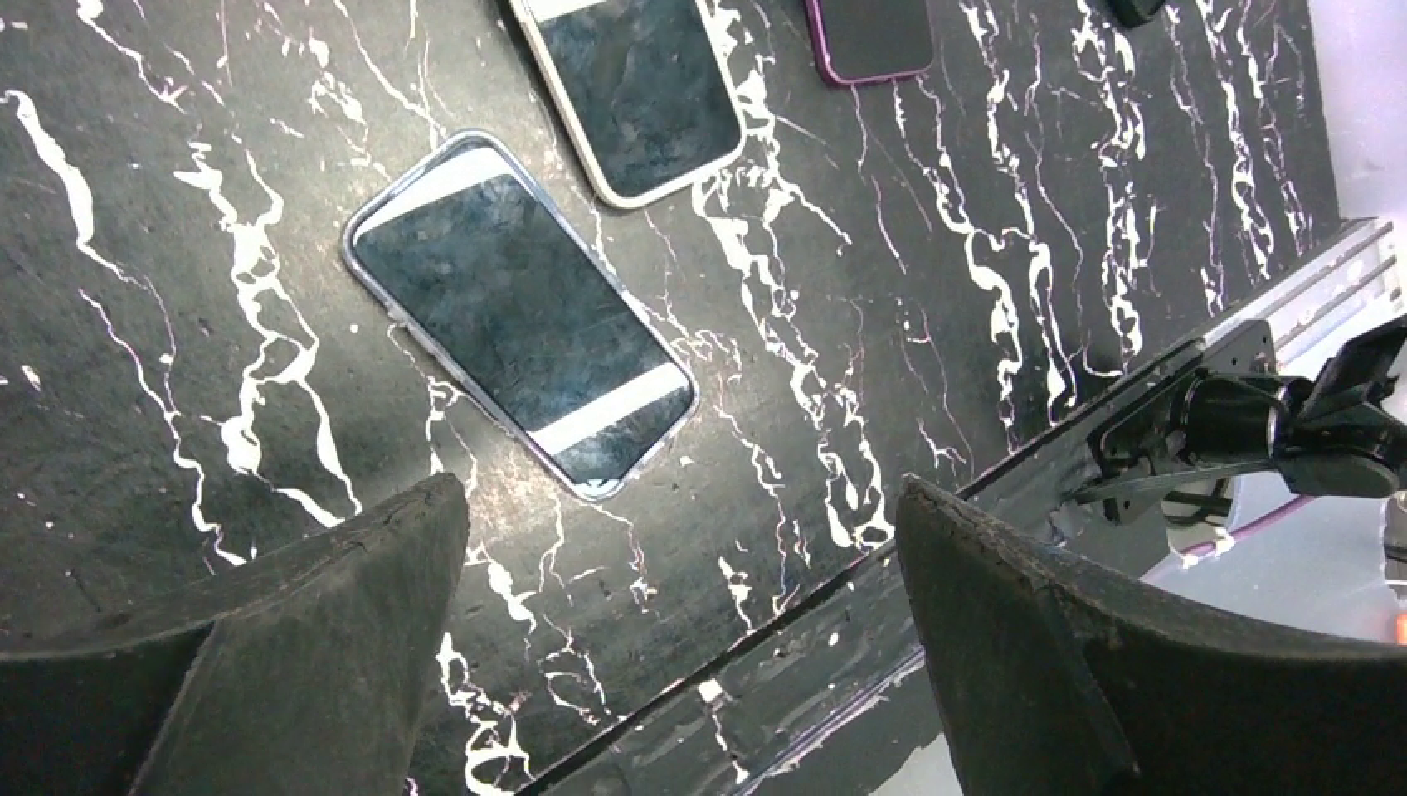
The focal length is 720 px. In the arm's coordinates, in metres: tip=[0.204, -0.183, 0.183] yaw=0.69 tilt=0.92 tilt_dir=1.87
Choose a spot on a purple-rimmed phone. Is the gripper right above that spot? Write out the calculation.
Purple-rimmed phone: at (871, 37)
Going straight down, the gripper lands at: (510, 429)
Offset right in the image ≈ 0.179 m
Offset up in the image ≈ 0.190 m
Image right, in the arm's axes = (cos(yaw), sin(yaw)) = (cos(0.69), sin(0.69)) = (0.771, 0.637)
Image up, in the arm's axes = (-sin(yaw), cos(yaw)) = (-0.637, 0.771)
Move = offset right · image right + offset up · image up = 0.179 · (0.771, 0.637) + 0.190 · (-0.637, 0.771) = (0.017, 0.261) m
New position = tip + move = (0.204, -0.183) + (0.017, 0.261) = (0.221, 0.078) m
Distance to move = √(0.017² + 0.261²) = 0.262 m
Lined up (within 0.02 m)? 0.262 ≥ 0.02, so no
